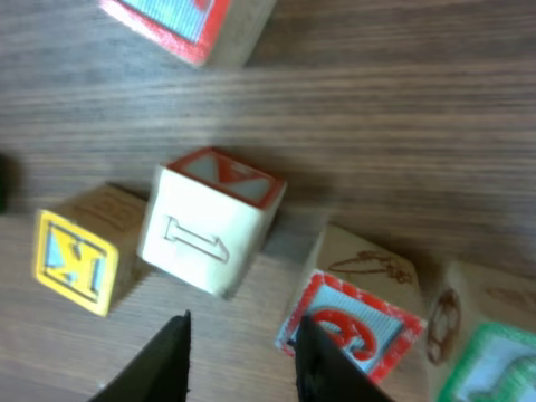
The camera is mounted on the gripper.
Q: If the yellow cube seen at (89, 267) got shoved toward the airplane cube seen at (217, 197), would it move to the right from the camera's view?
[1] no
[2] yes
A: 2
Q: If a tool sweeps the yellow cube seen at (89, 267) leftward in the camera image, does the yellow cube seen at (89, 267) get closer to the airplane cube seen at (217, 197)?
[1] no
[2] yes
A: 1
